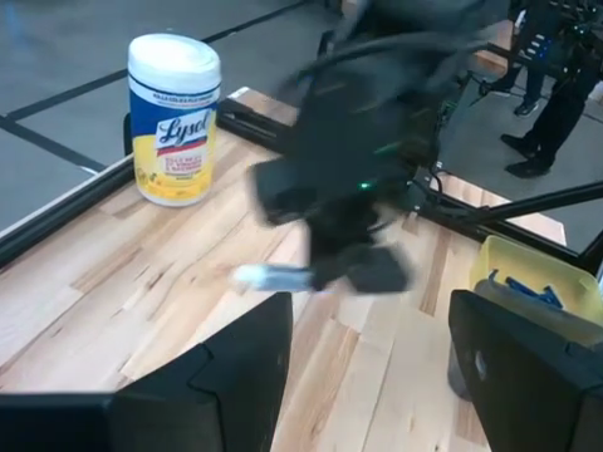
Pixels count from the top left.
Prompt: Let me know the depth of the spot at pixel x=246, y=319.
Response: 8.7 cm

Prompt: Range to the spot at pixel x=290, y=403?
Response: 43.5 cm

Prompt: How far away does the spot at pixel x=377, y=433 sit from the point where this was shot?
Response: 42.7 cm

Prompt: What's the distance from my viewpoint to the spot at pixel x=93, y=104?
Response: 233.2 cm

